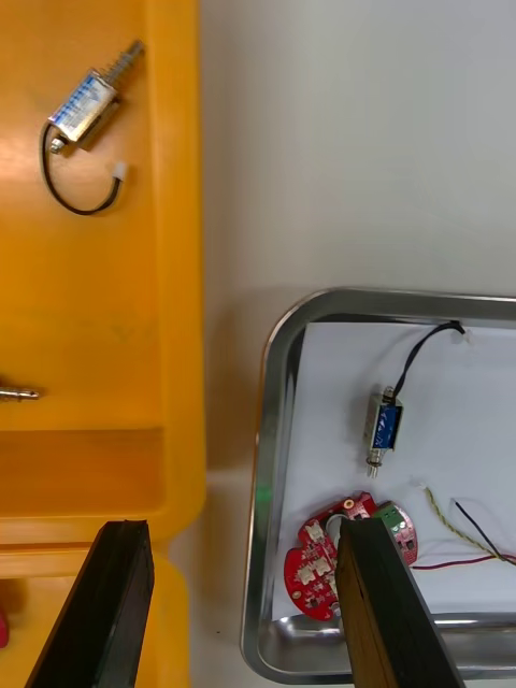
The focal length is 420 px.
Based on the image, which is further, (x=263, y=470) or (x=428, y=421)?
(x=428, y=421)

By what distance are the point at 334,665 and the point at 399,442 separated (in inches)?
6.07

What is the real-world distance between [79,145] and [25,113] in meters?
0.030

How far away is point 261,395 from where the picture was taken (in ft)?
0.685

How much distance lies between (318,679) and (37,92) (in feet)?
1.212

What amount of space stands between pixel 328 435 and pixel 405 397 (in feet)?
0.166

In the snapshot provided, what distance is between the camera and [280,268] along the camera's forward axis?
0.223 m

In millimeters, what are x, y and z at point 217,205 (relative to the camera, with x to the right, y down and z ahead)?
(-15, -64, 212)

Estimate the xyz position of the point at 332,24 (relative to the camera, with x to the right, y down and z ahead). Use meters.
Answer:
(0.039, -0.144, 0.194)

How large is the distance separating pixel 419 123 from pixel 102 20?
15.5 cm

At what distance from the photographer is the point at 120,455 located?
0.729ft

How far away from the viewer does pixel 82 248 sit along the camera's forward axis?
21.2 cm

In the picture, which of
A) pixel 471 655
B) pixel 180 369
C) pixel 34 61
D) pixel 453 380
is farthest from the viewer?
pixel 471 655

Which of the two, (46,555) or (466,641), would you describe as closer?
(46,555)

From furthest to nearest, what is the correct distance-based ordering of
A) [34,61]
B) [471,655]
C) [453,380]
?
[471,655] → [453,380] → [34,61]

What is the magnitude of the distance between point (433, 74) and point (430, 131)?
2.6cm

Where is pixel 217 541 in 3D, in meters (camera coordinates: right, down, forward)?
(-0.019, 0.132, 0.268)

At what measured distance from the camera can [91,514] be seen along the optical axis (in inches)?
7.13

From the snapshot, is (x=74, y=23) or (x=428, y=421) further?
(x=428, y=421)

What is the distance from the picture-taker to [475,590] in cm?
29.5

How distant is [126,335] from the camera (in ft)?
0.742

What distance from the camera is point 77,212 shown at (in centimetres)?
20.5

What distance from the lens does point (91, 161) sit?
0.656ft
